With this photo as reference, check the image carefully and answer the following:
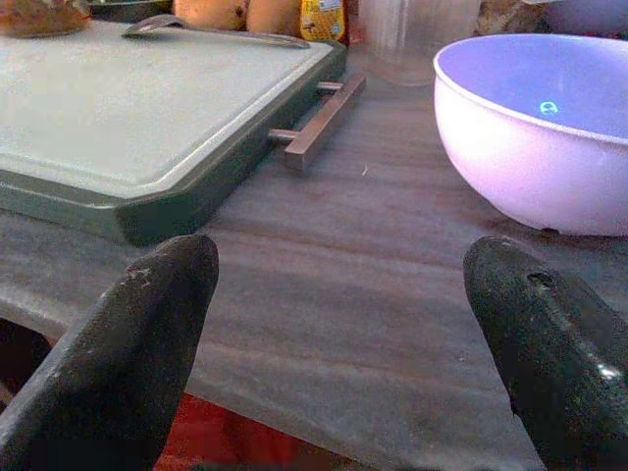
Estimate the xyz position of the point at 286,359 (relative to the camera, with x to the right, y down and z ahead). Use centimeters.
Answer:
(-1.1, 4.2, 13.3)

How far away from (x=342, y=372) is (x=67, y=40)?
41.1 cm

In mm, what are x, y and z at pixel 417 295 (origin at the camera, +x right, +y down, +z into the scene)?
(39, 24, 154)

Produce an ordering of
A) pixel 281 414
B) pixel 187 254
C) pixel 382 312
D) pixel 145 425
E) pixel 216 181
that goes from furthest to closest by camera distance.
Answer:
pixel 216 181
pixel 382 312
pixel 281 414
pixel 187 254
pixel 145 425

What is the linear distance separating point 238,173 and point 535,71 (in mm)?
173

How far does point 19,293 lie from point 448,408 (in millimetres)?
165

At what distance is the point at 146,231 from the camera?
17.1 centimetres

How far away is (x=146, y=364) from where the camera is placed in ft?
0.207

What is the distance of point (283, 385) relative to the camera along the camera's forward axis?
127 millimetres

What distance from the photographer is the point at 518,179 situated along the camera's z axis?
150mm

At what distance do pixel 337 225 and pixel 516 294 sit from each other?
11.6cm

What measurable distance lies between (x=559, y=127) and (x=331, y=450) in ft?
0.411

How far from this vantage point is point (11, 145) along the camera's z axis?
203mm

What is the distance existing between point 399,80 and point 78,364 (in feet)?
1.083

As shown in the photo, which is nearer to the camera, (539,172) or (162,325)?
(162,325)

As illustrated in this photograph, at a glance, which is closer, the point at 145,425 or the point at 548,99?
the point at 145,425

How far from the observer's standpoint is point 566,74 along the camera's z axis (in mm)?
217

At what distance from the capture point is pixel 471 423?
0.382 feet

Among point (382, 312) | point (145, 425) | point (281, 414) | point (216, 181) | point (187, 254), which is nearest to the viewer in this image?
point (145, 425)

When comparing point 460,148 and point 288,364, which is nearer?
point 288,364

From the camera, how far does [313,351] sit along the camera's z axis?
0.444ft

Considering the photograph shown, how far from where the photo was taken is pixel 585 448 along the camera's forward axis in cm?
5.9

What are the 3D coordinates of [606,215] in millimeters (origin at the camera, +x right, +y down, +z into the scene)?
(106, -7, 144)
